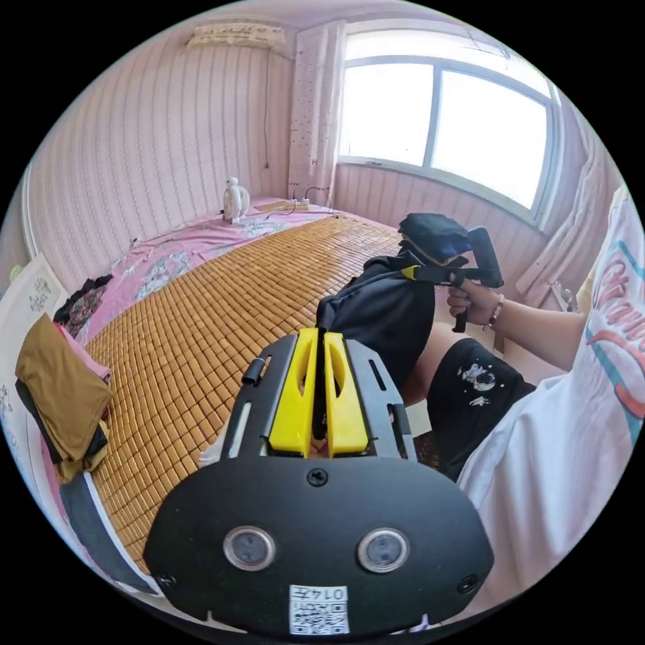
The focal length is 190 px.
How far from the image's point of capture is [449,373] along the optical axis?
0.354 meters

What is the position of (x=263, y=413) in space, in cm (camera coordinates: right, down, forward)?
(-2.4, 3.3, 6.9)

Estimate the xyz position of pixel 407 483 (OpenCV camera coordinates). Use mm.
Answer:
(25, 46, 42)

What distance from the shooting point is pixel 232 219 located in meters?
1.108

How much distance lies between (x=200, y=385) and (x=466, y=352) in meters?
0.622

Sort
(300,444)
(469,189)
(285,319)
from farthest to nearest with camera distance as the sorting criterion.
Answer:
(469,189) > (285,319) > (300,444)

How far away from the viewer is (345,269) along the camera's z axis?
0.733 metres

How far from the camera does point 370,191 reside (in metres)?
1.510

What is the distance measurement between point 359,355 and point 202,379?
0.448 m

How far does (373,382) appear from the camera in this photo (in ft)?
0.275

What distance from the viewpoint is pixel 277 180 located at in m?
1.787

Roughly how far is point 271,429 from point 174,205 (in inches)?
83.96

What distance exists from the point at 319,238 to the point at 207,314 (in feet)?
2.233

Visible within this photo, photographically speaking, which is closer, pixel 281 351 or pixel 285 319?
pixel 281 351

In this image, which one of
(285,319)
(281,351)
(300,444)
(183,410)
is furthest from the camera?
(285,319)

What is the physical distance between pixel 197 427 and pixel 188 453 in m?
0.062

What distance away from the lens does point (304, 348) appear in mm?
105

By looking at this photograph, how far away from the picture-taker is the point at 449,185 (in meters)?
1.058

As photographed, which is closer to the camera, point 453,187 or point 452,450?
point 452,450

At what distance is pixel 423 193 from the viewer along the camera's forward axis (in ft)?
4.040

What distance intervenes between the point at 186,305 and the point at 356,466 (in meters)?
0.737

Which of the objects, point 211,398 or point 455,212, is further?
point 455,212

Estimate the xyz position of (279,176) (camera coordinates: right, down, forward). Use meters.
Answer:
(-0.534, -1.809, 1.770)
